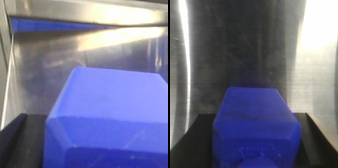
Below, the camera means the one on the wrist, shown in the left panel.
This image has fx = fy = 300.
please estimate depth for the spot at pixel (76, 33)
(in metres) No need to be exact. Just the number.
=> 0.54
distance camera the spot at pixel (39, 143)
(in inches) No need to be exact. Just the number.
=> 4
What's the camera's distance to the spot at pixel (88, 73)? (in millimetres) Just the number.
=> 127
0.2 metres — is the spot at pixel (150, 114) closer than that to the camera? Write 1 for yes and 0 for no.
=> 1
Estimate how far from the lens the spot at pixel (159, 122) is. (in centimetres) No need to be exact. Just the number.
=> 8
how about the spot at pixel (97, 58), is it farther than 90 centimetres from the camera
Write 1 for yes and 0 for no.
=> 0
